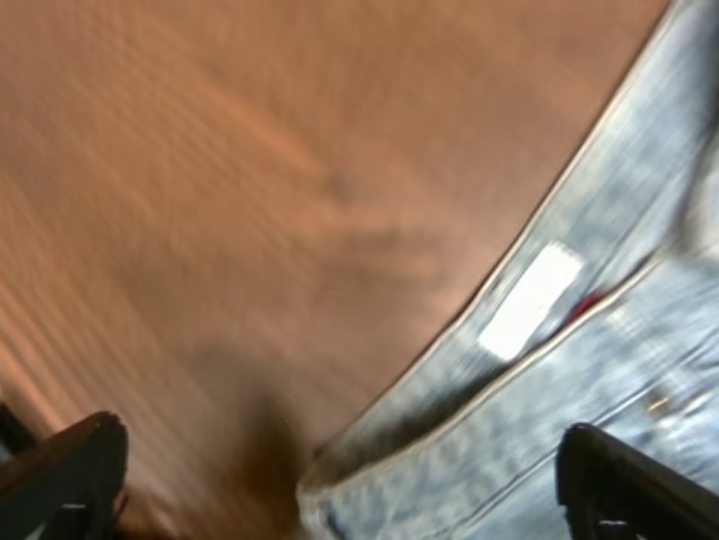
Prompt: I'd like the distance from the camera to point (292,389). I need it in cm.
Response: Roughly 23.2 cm from the viewpoint.

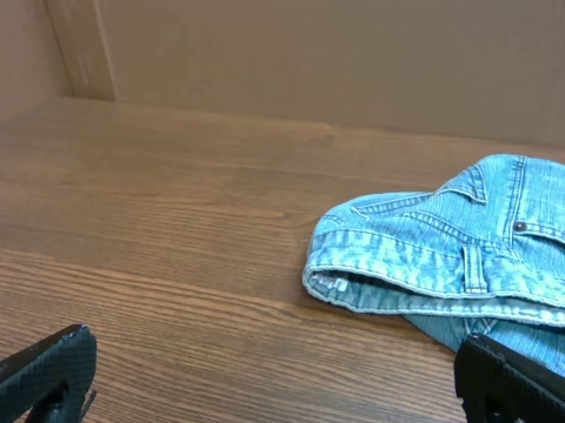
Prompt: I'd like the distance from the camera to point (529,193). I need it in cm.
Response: Roughly 32.6 cm from the viewpoint.

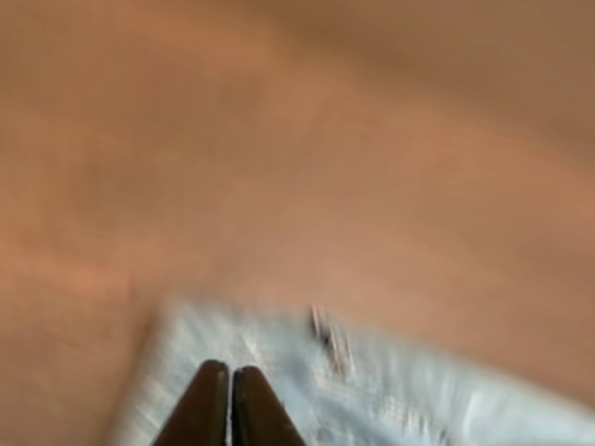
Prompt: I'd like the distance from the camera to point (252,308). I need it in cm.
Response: Roughly 33.6 cm from the viewpoint.

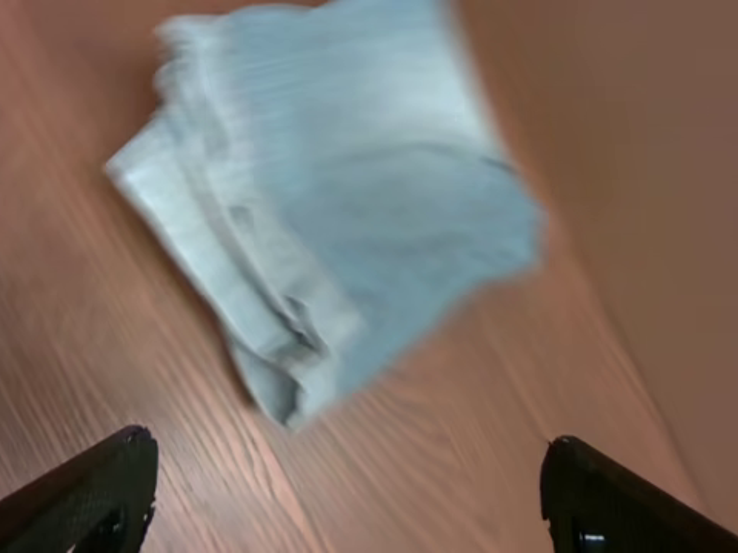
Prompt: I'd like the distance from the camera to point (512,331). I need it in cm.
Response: Roughly 45.6 cm from the viewpoint.

